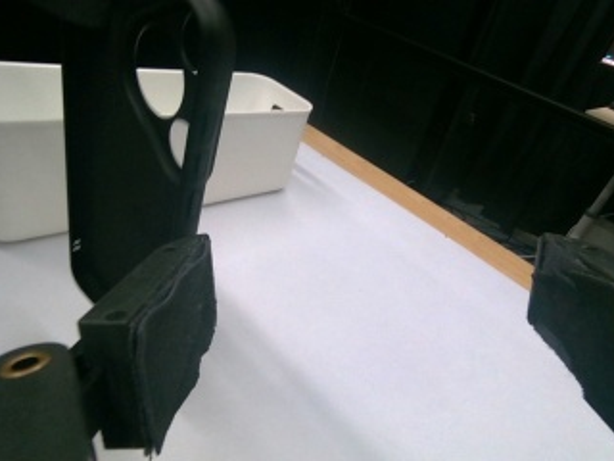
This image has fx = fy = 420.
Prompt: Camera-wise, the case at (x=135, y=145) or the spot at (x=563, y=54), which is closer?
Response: case at (x=135, y=145)

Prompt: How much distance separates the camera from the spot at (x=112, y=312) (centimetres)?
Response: 6.5

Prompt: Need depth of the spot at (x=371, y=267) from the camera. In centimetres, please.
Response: 37.8

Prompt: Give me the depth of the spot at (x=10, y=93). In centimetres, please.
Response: 34.7

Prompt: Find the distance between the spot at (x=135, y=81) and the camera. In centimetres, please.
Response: 14.4

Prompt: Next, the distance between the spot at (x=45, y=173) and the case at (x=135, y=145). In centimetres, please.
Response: 18.1

